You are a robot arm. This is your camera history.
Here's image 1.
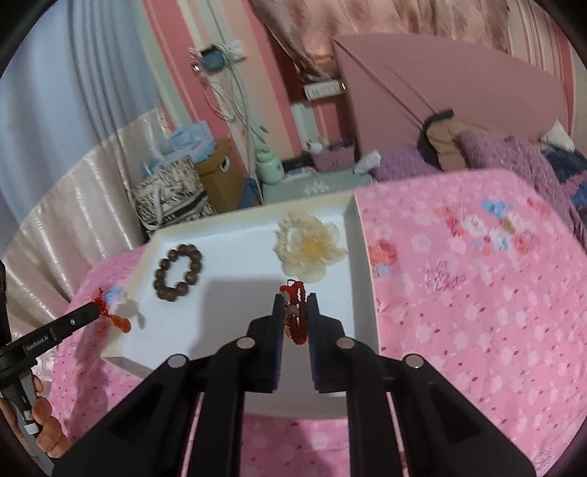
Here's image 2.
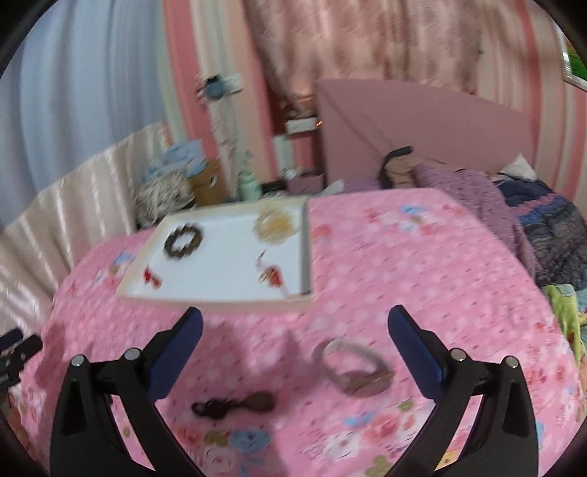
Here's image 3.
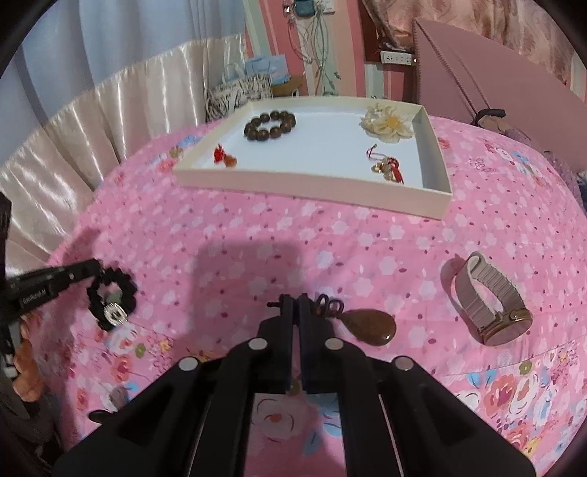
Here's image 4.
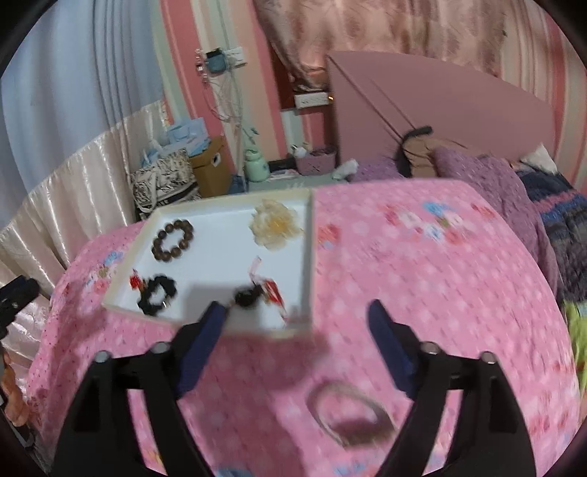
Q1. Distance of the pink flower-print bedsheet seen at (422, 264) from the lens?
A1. 26 cm.

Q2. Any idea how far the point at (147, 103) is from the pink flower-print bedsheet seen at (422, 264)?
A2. 122 cm.

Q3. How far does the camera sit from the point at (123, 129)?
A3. 56 cm.

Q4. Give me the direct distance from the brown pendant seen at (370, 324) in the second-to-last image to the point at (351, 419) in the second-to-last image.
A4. 10 cm.

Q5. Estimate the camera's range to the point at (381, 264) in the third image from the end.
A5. 31 cm.

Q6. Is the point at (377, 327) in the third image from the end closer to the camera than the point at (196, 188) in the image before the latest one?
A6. Yes.

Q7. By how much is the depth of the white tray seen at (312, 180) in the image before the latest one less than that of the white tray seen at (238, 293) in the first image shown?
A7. 4 cm.

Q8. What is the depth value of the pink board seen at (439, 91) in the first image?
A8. 65 cm.

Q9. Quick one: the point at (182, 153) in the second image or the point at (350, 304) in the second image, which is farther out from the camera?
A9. The point at (182, 153) in the second image.

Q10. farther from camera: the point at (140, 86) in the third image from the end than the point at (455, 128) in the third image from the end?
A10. No.

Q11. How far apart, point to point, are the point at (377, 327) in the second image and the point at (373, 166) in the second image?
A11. 98 cm.

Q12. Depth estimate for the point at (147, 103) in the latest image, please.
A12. 77 cm.

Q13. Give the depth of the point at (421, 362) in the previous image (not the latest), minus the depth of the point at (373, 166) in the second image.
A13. -93 cm.

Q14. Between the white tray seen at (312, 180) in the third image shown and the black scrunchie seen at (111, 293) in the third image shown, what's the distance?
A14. 25 cm.

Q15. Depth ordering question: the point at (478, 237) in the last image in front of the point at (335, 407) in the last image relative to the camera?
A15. No.

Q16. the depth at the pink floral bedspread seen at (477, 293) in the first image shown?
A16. 16 cm.

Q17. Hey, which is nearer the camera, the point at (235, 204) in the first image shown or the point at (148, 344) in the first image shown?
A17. The point at (148, 344) in the first image shown.

